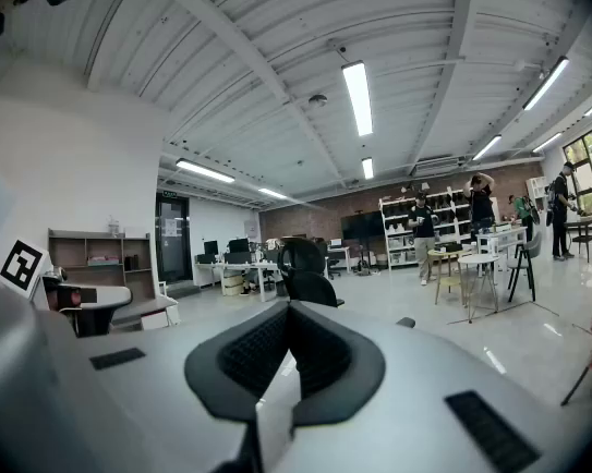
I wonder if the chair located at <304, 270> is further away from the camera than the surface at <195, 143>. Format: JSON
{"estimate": false}
